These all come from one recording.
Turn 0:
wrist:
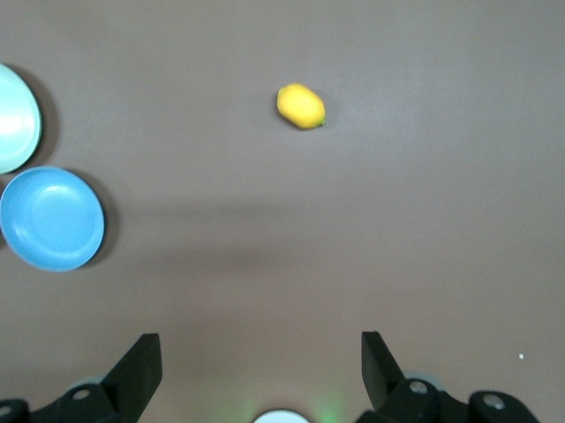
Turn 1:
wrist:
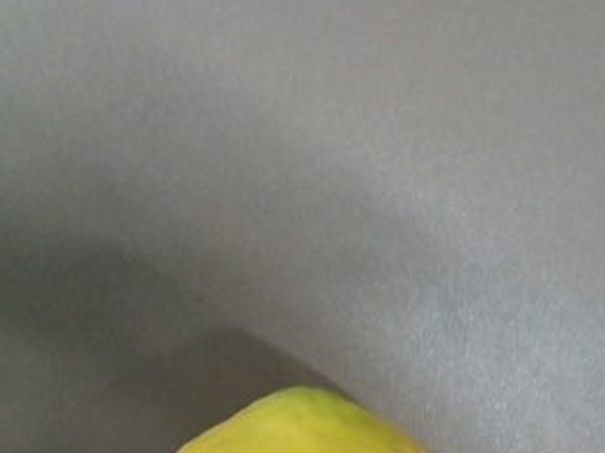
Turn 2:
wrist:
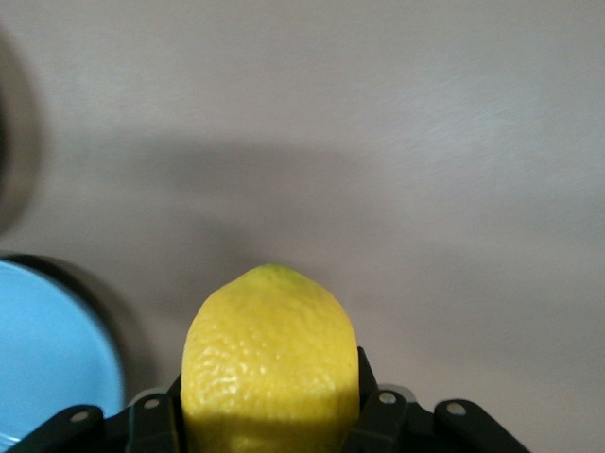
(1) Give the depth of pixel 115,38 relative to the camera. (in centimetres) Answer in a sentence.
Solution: The camera sees pixel 115,38 at a depth of 24.5 cm.
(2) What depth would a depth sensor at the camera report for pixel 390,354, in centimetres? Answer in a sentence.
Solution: Pixel 390,354 appears at a camera distance of 27.4 cm.
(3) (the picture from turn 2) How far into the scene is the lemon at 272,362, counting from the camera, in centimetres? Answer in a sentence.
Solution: The lemon at 272,362 has a depth from the camera of 10.8 cm.
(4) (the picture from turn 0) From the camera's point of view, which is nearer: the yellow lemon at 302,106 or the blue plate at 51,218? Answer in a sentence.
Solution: Looking at the yellow lemon at 302,106 and the blue plate at 51,218, the camera sits closer to the yellow lemon.
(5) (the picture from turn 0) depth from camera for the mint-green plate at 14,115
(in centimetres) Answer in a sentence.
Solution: The camera depth at the mint-green plate at 14,115 is 62.1 cm.
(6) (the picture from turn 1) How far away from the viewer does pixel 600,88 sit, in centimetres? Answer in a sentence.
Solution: The photo places pixel 600,88 at a depth of 16.0 cm.
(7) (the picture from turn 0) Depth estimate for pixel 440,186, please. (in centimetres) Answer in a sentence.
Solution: The distance between the camera and pixel 440,186 comes out to 61.6 cm.
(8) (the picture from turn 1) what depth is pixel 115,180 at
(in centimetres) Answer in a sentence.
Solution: The distance from the camera to pixel 115,180 is 16.1 cm.
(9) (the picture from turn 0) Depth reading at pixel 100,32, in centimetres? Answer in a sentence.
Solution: Pixel 100,32 lies at roughly 59.6 cm from the camera.
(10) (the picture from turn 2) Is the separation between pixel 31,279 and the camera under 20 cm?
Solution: No.
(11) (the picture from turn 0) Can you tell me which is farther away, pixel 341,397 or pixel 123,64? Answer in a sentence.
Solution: Of pixel 341,397 and pixel 123,64, the more distant from the viewpoint is pixel 341,397.
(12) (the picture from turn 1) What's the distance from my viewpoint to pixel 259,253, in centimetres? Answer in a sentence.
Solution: Relative to the camera, pixel 259,253 sits at a depth of 15.9 cm.
